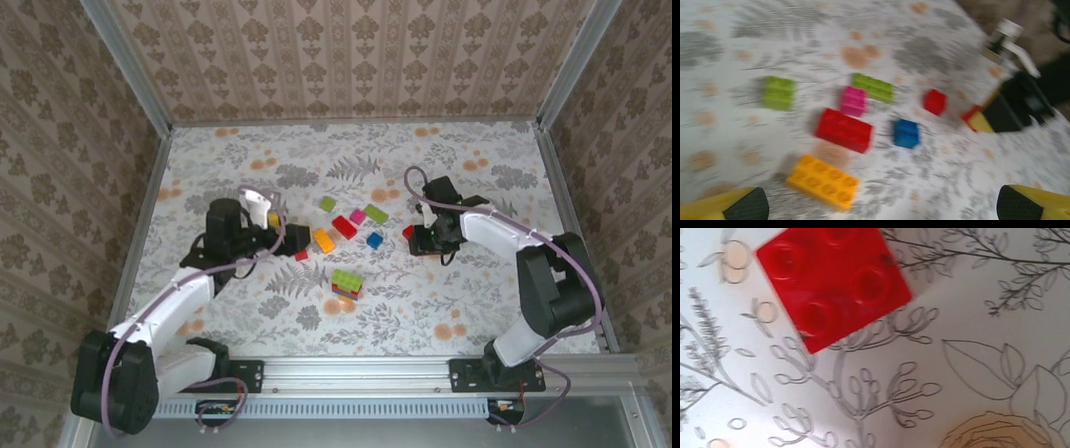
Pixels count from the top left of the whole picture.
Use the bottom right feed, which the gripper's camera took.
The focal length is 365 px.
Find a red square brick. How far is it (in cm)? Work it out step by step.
Location: (833, 266)
Edges: (780, 298), (885, 241)
Span in the image = √((885 − 780)² + (298 − 241)²) = 119 px
True span ≈ 3.0 cm
Depth = focal length × true span / span in the image = 365 × 3.0 / 119 = 9.2 cm
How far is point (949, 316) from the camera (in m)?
0.107
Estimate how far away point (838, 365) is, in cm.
11.7
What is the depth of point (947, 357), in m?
0.110
